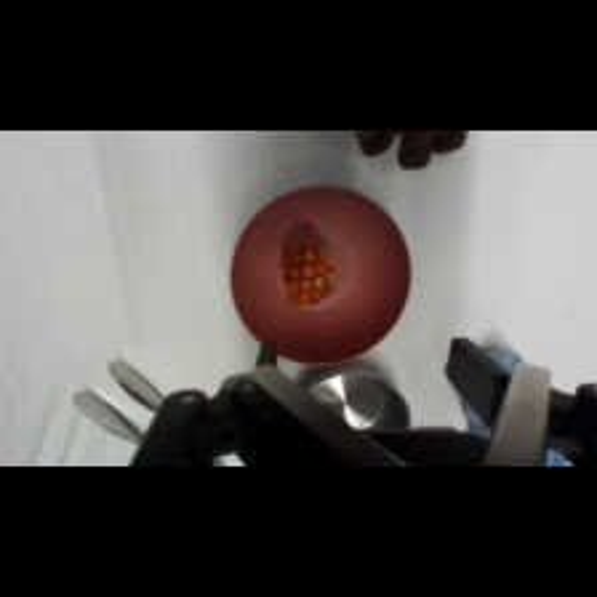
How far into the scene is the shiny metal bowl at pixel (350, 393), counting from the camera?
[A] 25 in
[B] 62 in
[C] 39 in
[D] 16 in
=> D
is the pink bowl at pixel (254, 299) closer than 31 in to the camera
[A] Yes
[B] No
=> A
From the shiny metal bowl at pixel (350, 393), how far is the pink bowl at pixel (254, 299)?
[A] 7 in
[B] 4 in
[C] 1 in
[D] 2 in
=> A
